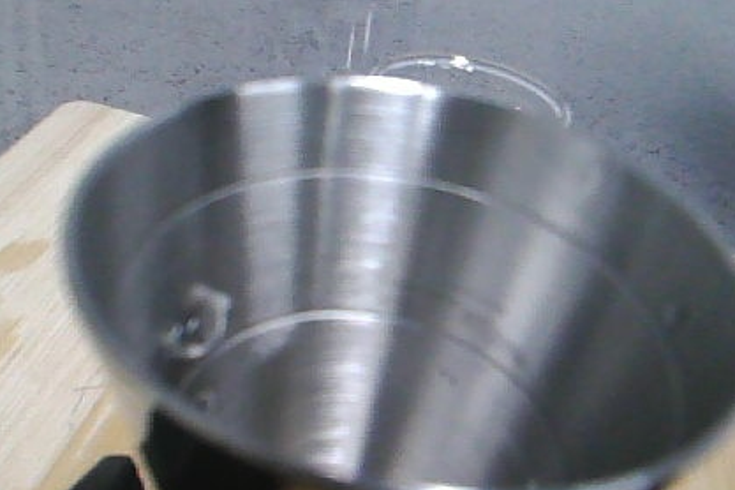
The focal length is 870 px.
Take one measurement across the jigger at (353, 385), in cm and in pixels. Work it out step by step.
True size ≈ 4.7 cm
Edges: (153, 468), (714, 238)
Apparent size = sqrt((714 - 153)^2 + (468 - 238)^2) = 606 px
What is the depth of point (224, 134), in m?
0.08
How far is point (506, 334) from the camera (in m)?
0.09
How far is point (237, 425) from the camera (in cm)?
9.5
